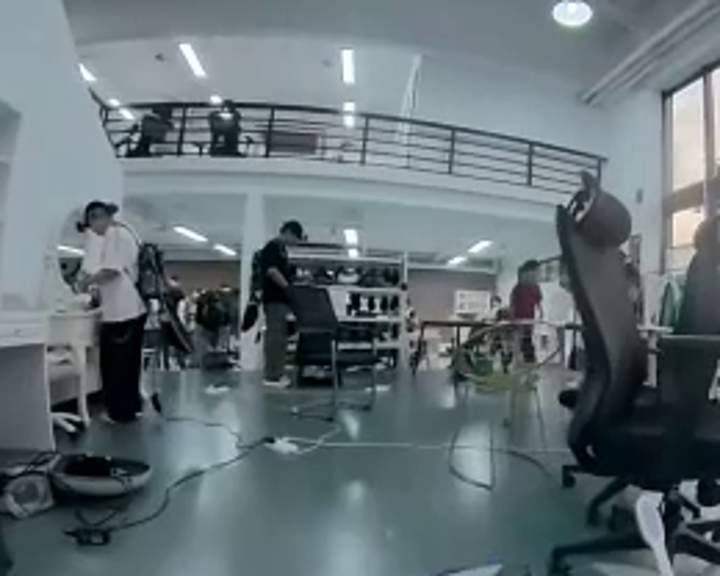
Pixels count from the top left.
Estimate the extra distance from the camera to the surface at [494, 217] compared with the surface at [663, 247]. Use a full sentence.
From the camera, the surface at [494, 217] is more distant than the surface at [663, 247] by 1.25 m.
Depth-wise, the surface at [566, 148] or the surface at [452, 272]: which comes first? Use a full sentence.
Out of the surface at [566, 148] and the surface at [452, 272], closest to the camera is the surface at [566, 148].
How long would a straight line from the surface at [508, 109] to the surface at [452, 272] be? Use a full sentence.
As the crow flies, the surface at [508, 109] to the surface at [452, 272] is 2.75 m.
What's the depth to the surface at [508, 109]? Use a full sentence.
Along the camera's viewing axis, the surface at [508, 109] is 6.06 m out.
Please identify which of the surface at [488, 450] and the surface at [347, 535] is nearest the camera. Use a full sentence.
Comparing the surface at [488, 450] and the surface at [347, 535], the smaller distance from the camera belongs to the surface at [347, 535].
